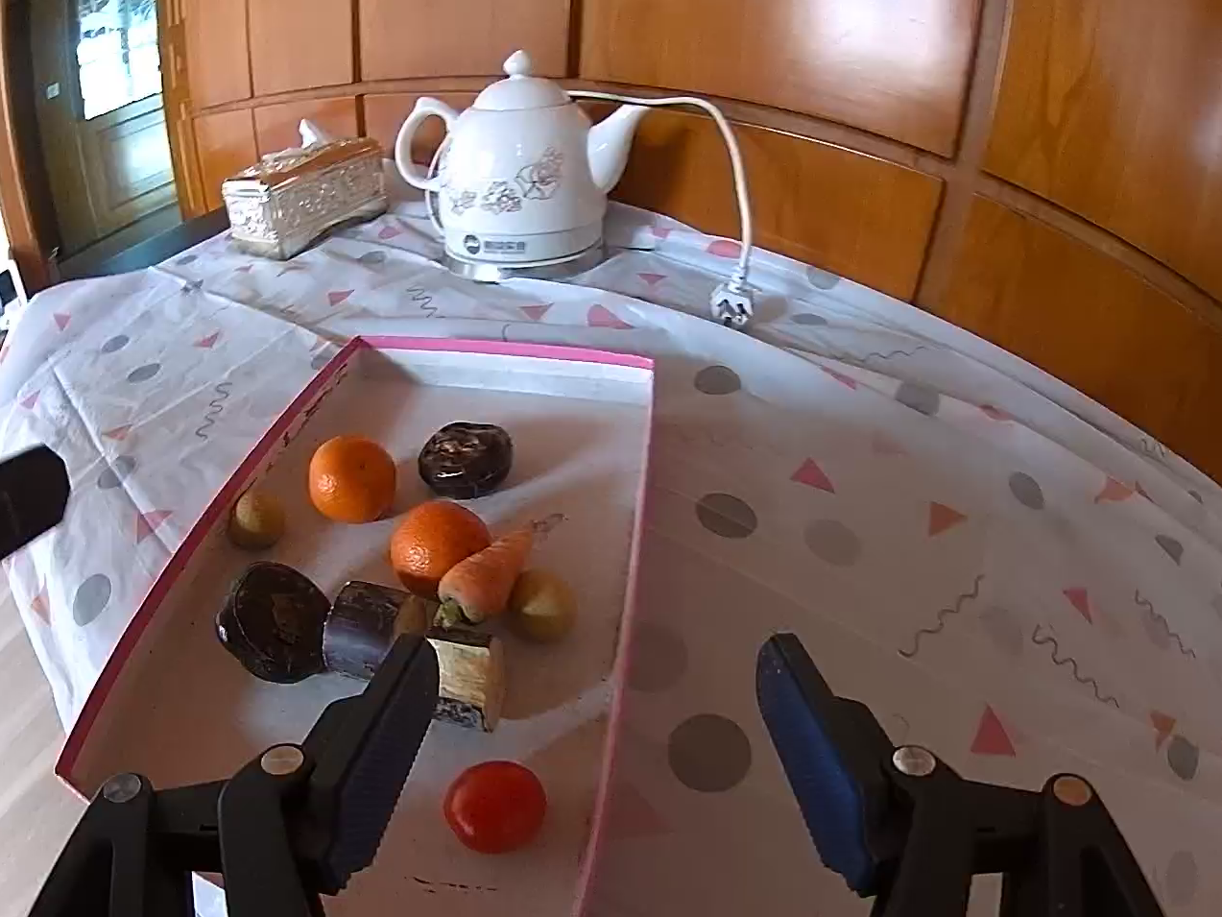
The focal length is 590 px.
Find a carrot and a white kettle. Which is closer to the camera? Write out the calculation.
Carrot: pixel (477, 586), depth ≈ 19.4 cm
White kettle: pixel (525, 179), depth ≈ 41.9 cm
Depths: 19.4 < 41.9
Closer to the camera: carrot
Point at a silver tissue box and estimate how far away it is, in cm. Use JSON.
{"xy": [297, 196], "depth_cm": 51.7}
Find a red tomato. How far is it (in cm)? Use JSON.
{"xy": [493, 807], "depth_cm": 15.0}
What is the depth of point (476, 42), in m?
0.526
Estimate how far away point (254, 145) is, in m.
0.862
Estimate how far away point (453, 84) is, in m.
0.582
